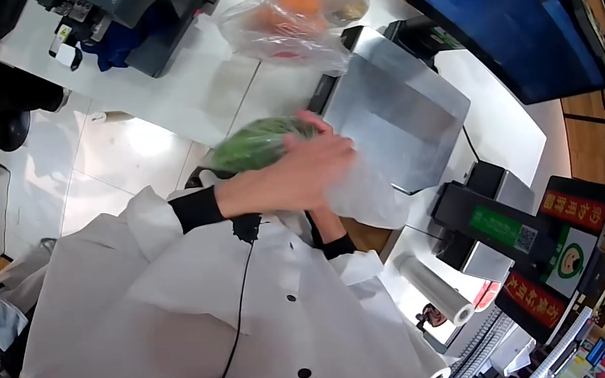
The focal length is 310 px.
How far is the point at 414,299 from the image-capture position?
105.8 centimetres

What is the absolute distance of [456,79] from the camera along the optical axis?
853mm

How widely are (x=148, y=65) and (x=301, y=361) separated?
648mm

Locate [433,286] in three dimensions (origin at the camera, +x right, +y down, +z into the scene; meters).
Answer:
(0.401, 0.302, 0.850)

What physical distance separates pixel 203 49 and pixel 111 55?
0.225m

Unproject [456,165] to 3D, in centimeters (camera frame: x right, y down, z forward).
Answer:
(51.1, -7.2, 92.5)

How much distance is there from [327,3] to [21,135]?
165.1 cm

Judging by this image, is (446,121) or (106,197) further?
(106,197)

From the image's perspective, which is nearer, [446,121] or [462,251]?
[446,121]

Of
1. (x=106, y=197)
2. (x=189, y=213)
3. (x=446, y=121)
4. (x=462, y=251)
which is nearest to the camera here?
(x=189, y=213)

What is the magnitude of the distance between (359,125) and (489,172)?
0.557 metres

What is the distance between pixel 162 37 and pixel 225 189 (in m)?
0.430

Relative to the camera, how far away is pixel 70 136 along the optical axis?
1.232m

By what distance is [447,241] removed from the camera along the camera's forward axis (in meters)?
0.946

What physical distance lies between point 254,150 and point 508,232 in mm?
643

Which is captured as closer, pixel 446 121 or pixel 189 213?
pixel 189 213

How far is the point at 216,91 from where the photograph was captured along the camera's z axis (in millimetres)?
692

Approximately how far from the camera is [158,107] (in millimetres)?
660

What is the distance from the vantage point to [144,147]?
1.338m

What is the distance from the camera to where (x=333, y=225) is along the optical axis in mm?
488

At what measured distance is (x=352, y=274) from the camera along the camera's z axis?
46.1 centimetres

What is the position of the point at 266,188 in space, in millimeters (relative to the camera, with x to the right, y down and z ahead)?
(-46, 0, 391)

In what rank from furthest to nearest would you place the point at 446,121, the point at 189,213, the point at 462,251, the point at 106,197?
the point at 106,197
the point at 462,251
the point at 446,121
the point at 189,213
